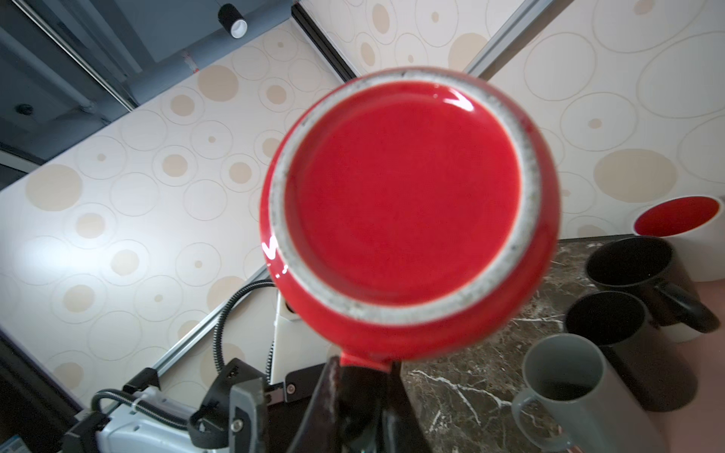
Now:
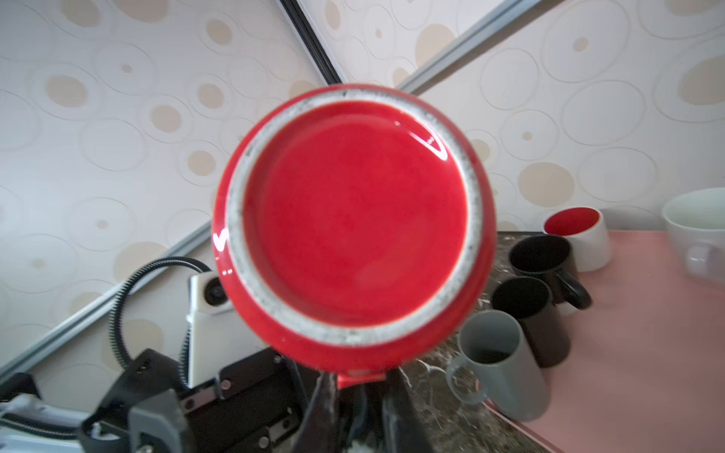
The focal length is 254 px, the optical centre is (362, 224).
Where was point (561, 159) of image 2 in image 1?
[648, 142]
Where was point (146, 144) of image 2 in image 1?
[227, 195]
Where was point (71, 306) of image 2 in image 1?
[179, 332]
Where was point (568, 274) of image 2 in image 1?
[673, 285]
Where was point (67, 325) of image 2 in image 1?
[177, 348]
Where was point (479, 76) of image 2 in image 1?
[522, 72]
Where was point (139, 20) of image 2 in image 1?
[219, 101]
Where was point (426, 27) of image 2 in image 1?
[455, 39]
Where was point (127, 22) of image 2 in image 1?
[211, 105]
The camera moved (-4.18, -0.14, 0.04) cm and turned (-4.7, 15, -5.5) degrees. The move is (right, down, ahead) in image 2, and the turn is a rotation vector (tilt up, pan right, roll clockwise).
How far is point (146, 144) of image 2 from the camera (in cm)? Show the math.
Same point in image 1: (227, 195)
Lens distortion: small
With the camera's turn undone = (227, 195) rotated by (4.7, -15, 5.5) degrees = (127, 146)
Shift in x = 127 − 146 = -19 px
Pixels from centre = 127 − 362 = -235 px
Depth = (focal length × move right − pixels from centre × move ahead) / shift = (254 × (-4.18) − (-235) × 0.04) / (-19) = (-1061.72 − (-9.4)) / (-19) = -1052.32 / (-19) = 55.4 cm
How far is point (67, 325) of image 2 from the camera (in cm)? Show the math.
Same point in image 1: (177, 348)
Lens distortion: small, but non-square pixels can throw off triangulation
Depth ≈ 48.4 cm
